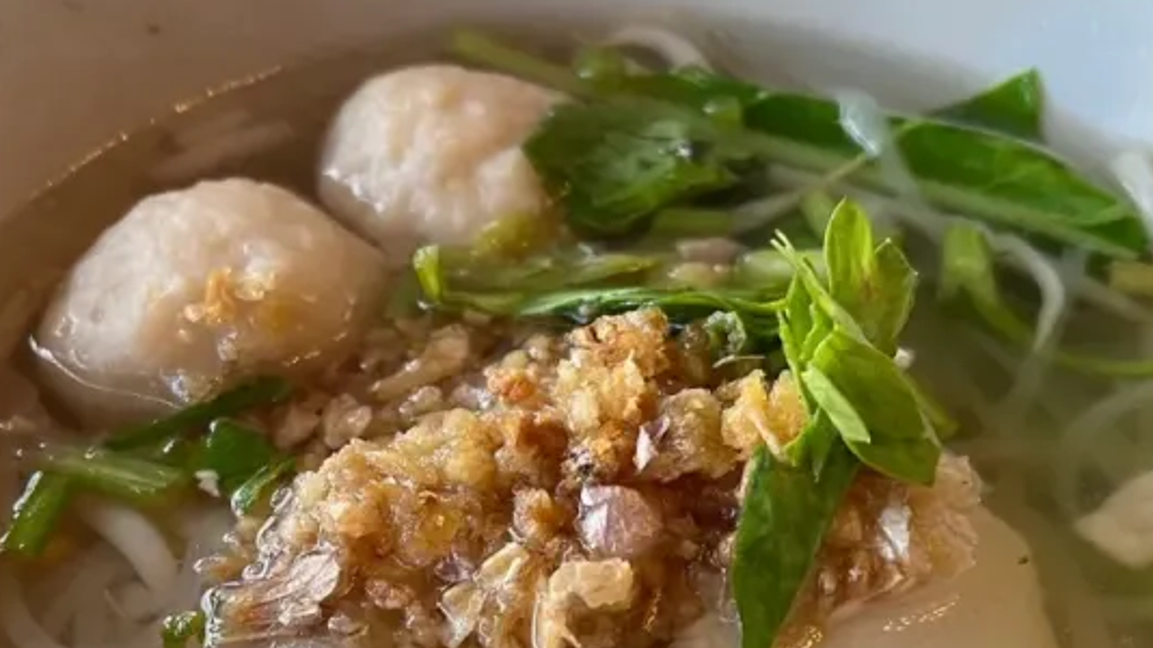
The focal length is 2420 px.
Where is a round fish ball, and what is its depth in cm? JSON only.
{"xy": [204, 299], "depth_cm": 21.7}
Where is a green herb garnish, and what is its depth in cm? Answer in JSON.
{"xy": [808, 143], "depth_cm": 24.1}
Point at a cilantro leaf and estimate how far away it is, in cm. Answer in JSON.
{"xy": [782, 543], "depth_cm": 19.0}
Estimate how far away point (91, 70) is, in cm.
23.0
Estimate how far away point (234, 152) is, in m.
0.24
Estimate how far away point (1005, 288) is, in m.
0.23
